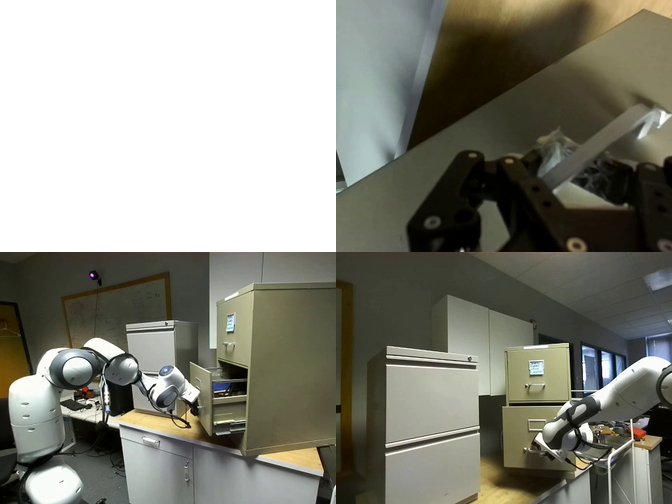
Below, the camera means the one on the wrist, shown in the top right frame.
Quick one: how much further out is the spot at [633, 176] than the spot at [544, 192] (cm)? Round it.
I'd say 3 cm.

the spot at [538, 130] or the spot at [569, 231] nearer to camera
The nearer one is the spot at [569, 231].

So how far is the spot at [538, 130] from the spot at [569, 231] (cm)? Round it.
About 12 cm apart.

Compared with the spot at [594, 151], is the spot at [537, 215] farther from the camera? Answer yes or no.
No.

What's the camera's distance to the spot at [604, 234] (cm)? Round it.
Its depth is about 8 cm.

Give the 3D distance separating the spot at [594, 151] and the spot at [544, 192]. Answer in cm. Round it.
The distance is about 6 cm.

